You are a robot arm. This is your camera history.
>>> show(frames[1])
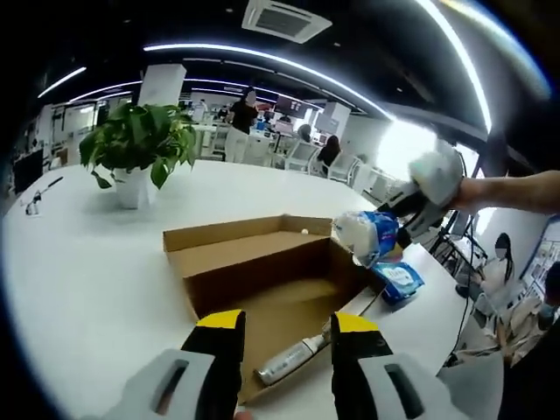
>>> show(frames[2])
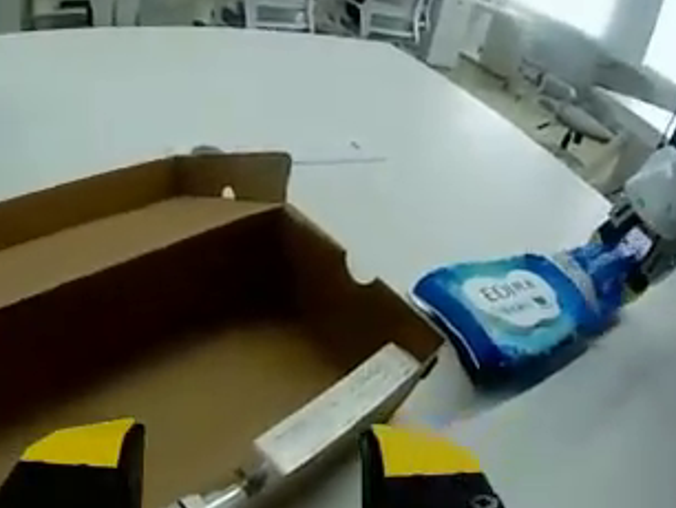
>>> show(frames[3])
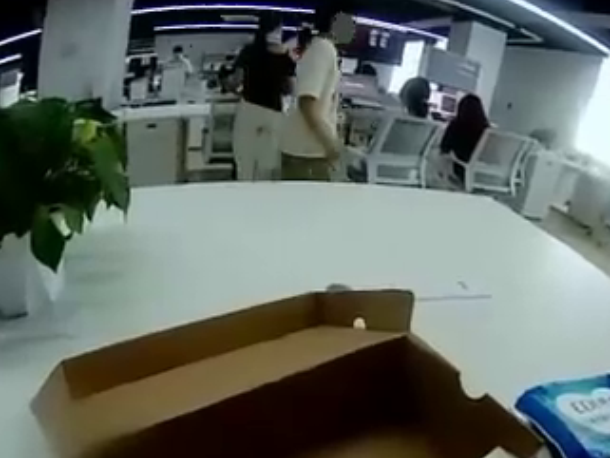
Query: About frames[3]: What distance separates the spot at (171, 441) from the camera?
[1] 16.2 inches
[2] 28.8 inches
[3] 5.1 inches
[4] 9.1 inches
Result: 4
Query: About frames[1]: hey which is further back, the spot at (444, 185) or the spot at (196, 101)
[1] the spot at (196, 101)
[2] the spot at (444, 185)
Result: 1
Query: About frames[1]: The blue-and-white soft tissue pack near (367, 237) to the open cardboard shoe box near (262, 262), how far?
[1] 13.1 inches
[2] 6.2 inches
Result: 2
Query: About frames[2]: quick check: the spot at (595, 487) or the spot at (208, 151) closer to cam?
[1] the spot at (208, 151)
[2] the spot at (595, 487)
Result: 2
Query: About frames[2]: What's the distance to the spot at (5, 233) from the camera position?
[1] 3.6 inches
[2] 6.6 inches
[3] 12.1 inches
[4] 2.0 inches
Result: 3
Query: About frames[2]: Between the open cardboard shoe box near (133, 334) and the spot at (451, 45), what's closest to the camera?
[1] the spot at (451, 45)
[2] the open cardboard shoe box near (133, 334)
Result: 2
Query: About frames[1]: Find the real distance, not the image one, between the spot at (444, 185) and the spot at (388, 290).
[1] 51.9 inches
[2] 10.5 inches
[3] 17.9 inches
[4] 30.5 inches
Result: 2
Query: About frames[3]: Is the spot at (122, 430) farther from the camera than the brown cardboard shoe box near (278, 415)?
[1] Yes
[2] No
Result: 2
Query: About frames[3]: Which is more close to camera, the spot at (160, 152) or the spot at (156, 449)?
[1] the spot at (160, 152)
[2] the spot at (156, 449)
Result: 2
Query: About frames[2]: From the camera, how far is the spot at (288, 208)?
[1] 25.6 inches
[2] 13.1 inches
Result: 2
